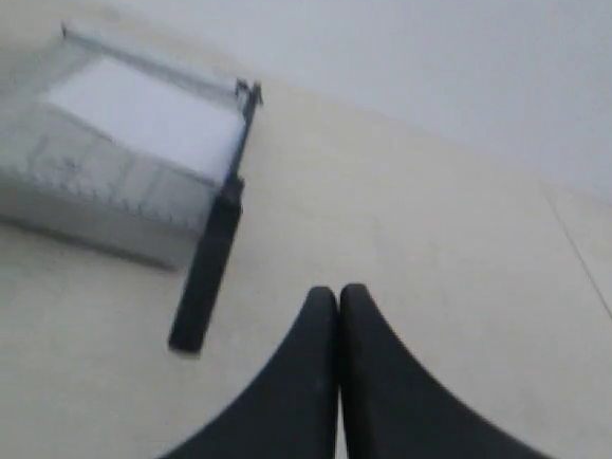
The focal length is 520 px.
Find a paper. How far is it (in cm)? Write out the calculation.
Pixel: (146, 114)
Endpoints: (67, 81), (234, 151)
Apparent span = √((234 − 67)² + (151 − 81)²) = 181 px
True span ≈ 15.1 cm
Depth = focal length × true span / apparent span = 520 × 15.1 / 181 = 43.4 cm
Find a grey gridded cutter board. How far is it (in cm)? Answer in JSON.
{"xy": [74, 184], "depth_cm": 35.3}
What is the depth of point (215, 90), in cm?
52.2
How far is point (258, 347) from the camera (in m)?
0.349
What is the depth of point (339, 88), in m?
0.684
